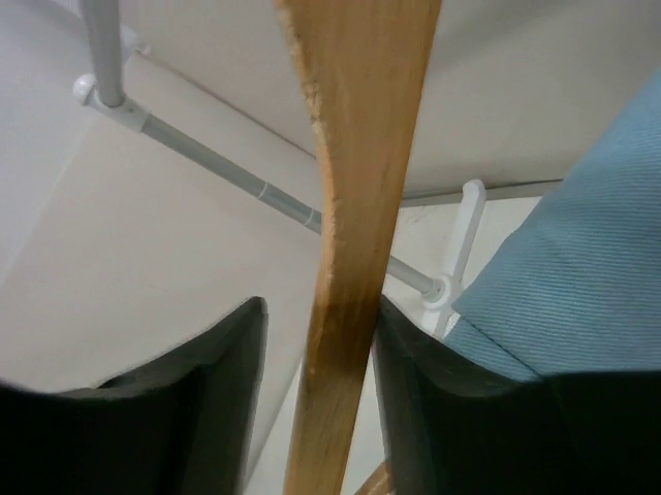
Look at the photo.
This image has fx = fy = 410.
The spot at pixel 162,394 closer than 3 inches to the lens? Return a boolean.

True

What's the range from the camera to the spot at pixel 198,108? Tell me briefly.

Looks like 30.4 inches.

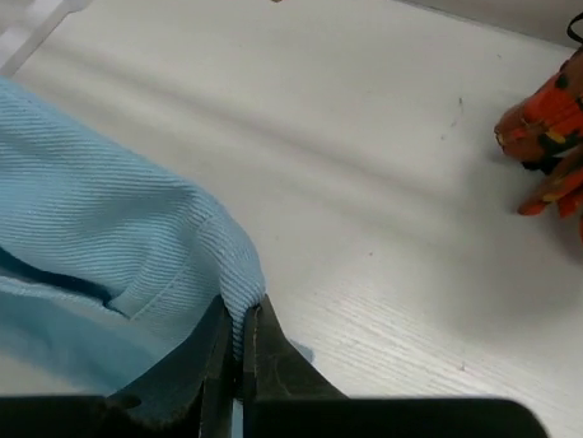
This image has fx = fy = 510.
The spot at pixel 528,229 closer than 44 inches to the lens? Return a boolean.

True

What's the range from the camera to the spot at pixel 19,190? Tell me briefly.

Looks like 6.9 inches.

